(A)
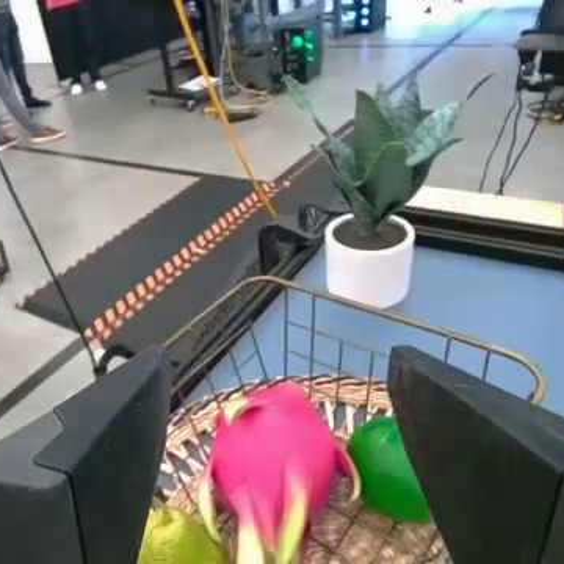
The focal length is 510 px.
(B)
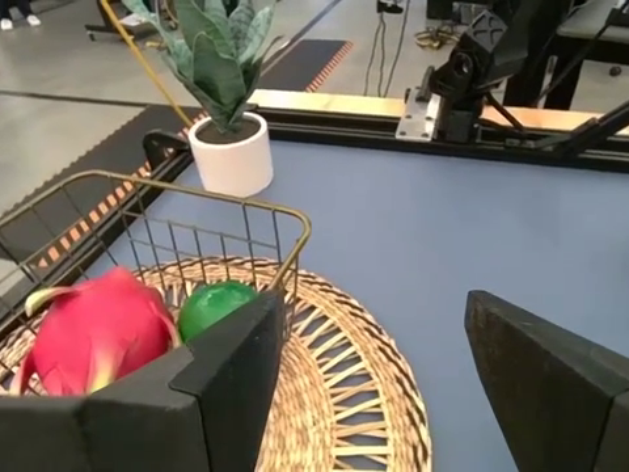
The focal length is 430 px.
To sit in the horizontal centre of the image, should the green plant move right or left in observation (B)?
right
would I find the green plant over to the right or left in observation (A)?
right
